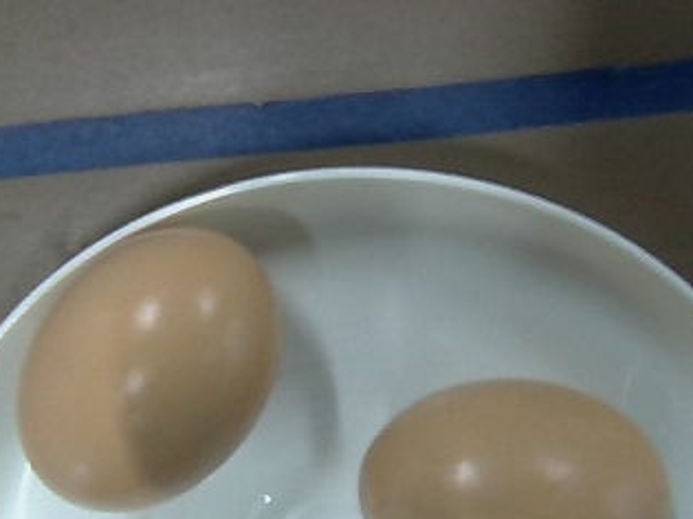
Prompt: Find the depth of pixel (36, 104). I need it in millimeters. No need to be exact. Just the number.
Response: 199

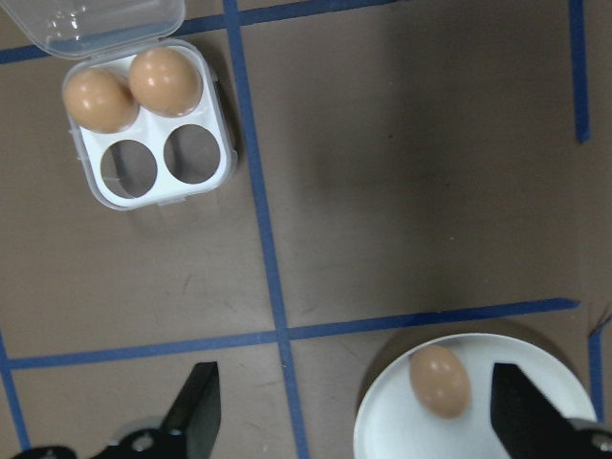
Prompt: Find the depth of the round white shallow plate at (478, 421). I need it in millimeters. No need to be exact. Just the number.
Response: 345

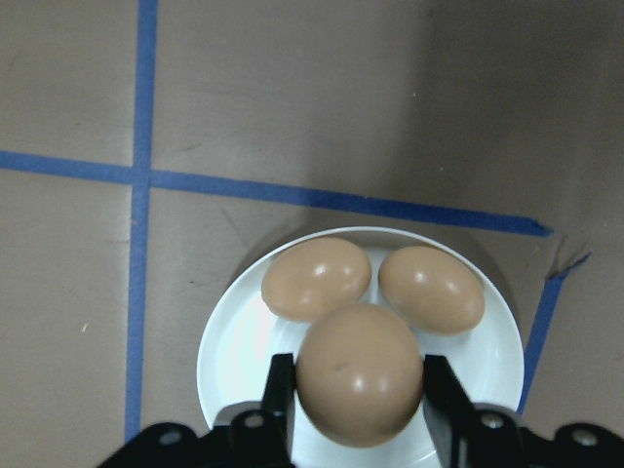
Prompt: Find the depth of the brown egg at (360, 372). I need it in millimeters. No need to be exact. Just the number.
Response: 124

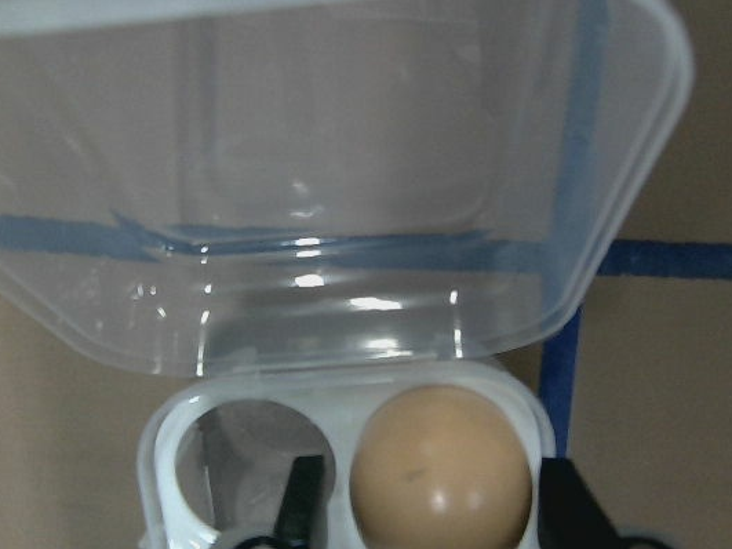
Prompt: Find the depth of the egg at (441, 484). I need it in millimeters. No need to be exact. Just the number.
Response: 127

